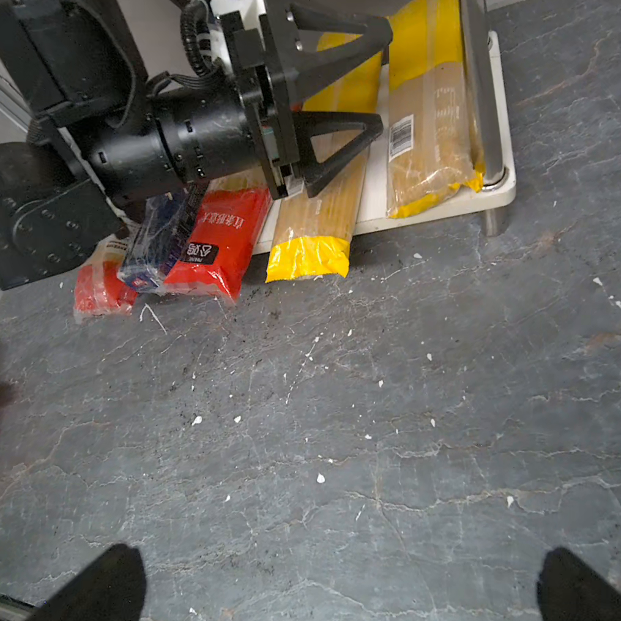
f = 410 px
In normalised coordinates running from -1 at the right edge to +1 at the left edge, is the red-ended packet @ (208, 270)'s horizontal coordinate positive or negative?
Answer:
positive
If the camera pans left, does the red-ended packet @ (208, 270) leave the frame earlier or later than whatever is at the centre right now?
Answer:
later
